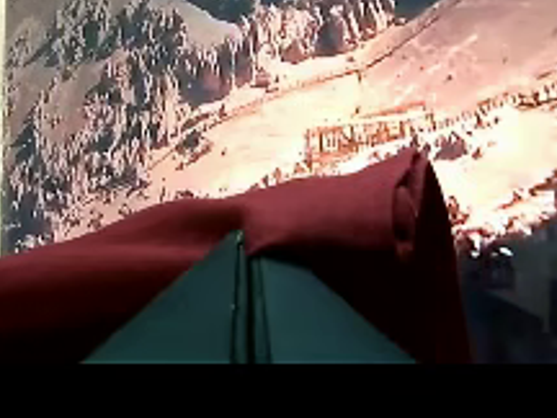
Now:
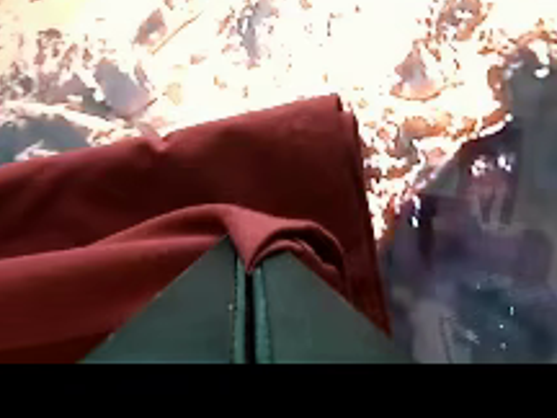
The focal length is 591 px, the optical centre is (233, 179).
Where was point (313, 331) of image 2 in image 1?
on the gripper
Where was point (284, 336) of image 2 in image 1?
on the gripper
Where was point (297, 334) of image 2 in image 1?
on the gripper
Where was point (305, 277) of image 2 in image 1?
on the gripper
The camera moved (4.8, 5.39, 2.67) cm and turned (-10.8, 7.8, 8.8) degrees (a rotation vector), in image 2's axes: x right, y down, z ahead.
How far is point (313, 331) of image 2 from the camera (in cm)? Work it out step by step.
Same point in image 1: it moves with the camera, so can't triangulate
Depth by eye ≈ 10.7 cm
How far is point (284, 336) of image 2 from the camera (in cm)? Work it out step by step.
Same point in image 1: it moves with the camera, so can't triangulate
Depth by eye ≈ 10.6 cm
